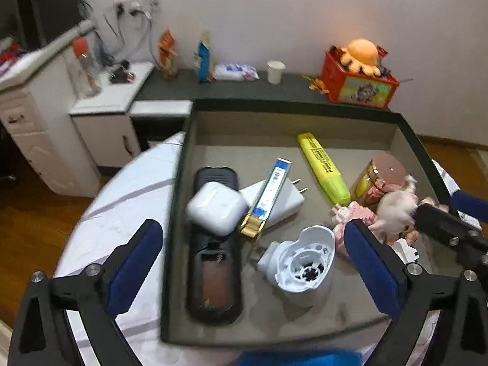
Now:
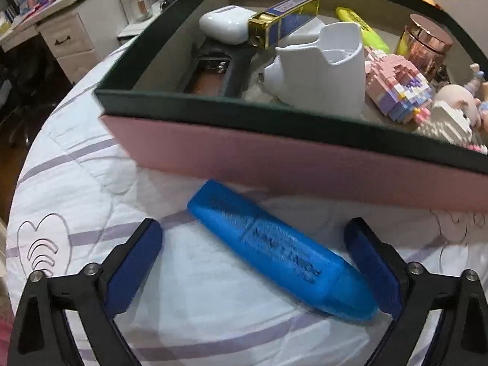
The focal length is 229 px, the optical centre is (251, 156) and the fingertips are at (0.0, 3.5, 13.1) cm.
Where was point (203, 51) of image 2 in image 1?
[200, 243]
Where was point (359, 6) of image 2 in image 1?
[319, 129]
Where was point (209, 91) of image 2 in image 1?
[214, 282]
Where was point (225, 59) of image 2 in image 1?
[222, 252]
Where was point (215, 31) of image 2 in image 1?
[208, 226]
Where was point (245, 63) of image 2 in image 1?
[238, 252]
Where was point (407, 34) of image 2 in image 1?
[366, 176]
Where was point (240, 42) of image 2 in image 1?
[230, 232]
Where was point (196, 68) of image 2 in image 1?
[199, 262]
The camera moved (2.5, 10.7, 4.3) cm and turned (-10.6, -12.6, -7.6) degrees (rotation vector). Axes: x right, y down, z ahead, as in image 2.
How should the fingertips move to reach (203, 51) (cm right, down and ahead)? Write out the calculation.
Same point in image 1: (200, 243)
Lens distortion: too large to triangulate
Estimated depth ≈ 14.8 cm
Right of the camera ≈ -3.4 cm
Down from the camera ≈ -7.4 cm
Offset = (right, down, depth) − fingertips = (-3.4, -7.4, 14.8) − (0.0, 3.5, 13.1) = (-3.4, -10.9, 1.7) cm
Would the fingertips close on that exact spot? no
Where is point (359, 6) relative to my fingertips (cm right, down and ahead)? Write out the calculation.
Same point in image 1: (319, 129)
Lens distortion: too large to triangulate
Estimated depth ≈ 20.3 cm
Right of the camera ≈ 12.7 cm
Down from the camera ≈ -17.5 cm
Offset = (right, down, depth) − fingertips = (12.7, -17.5, 20.3) − (0.0, 3.5, 13.1) = (12.7, -21.0, 7.2) cm
Would the fingertips close on that exact spot? no
